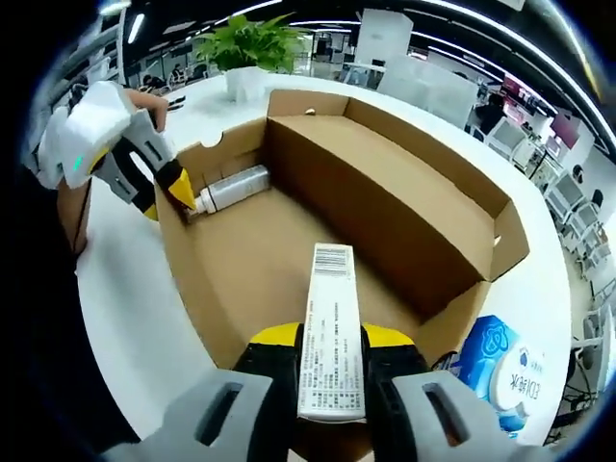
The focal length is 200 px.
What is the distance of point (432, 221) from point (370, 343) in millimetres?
103

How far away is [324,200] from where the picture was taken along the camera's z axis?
0.734 feet

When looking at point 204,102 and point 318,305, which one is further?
point 204,102

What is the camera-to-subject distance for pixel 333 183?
197 mm

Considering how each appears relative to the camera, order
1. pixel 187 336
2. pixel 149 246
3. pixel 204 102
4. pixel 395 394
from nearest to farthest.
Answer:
pixel 395 394 < pixel 187 336 < pixel 149 246 < pixel 204 102

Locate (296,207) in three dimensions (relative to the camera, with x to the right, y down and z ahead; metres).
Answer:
(-0.032, -0.036, 0.250)

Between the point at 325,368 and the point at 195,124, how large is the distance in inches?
24.04

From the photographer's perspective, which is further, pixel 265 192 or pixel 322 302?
pixel 265 192

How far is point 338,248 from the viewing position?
0.150 meters

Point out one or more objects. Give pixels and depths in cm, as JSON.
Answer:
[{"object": "open shoe box", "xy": [386, 207], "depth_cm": 16.1}, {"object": "white medicine carton", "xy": [330, 344], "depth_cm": 8.6}]

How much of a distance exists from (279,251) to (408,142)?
0.231 meters

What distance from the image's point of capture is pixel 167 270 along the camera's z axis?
18.0 centimetres

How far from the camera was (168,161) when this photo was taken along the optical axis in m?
0.144

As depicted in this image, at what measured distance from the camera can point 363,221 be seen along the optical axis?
192 millimetres

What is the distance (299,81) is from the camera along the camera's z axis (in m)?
0.775

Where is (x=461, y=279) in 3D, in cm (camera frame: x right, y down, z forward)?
(10.8, 3.3, 12.8)

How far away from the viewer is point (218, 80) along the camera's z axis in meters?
0.903

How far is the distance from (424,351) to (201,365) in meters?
0.186
